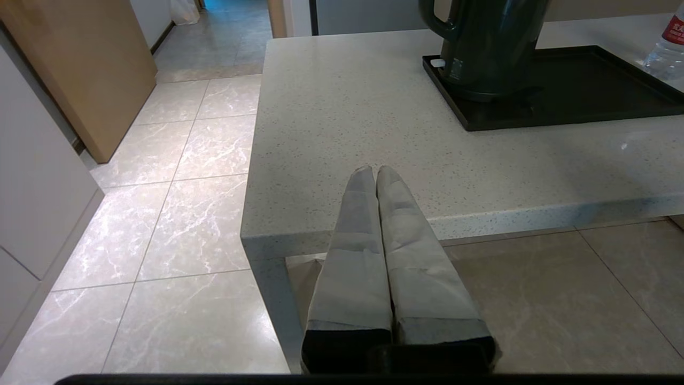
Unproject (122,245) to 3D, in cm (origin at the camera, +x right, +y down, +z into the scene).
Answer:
(-90.7, 19.0, 144.2)

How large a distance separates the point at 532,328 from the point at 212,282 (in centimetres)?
114.1

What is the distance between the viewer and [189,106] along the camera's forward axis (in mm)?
2363

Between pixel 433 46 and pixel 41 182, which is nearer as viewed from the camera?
pixel 433 46

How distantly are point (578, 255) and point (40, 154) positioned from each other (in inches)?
83.25

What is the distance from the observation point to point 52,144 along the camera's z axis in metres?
1.388

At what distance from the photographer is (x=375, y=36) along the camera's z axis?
0.774 meters

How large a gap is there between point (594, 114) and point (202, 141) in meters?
1.940

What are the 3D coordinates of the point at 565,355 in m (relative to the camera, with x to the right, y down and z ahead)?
(0.711, 0.490, 1.077)

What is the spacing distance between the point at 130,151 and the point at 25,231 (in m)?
0.838

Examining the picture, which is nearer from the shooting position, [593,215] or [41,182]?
[593,215]

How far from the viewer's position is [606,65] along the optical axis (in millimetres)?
633

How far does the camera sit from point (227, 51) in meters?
3.063

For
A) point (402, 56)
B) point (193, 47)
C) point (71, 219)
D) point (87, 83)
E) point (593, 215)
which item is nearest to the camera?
point (593, 215)

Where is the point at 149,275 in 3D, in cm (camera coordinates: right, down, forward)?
(-73.4, 29.4, 133.4)

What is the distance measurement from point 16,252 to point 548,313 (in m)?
1.833

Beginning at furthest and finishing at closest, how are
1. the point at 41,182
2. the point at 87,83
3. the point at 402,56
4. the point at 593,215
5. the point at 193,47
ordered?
1. the point at 193,47
2. the point at 87,83
3. the point at 41,182
4. the point at 402,56
5. the point at 593,215

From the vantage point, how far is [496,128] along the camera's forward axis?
488 mm

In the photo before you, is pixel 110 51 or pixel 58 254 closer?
pixel 58 254

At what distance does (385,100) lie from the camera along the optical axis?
0.562m

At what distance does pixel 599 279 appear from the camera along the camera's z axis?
1258 millimetres

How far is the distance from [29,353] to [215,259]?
63.3 centimetres

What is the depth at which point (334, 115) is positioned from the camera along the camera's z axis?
1.750 feet
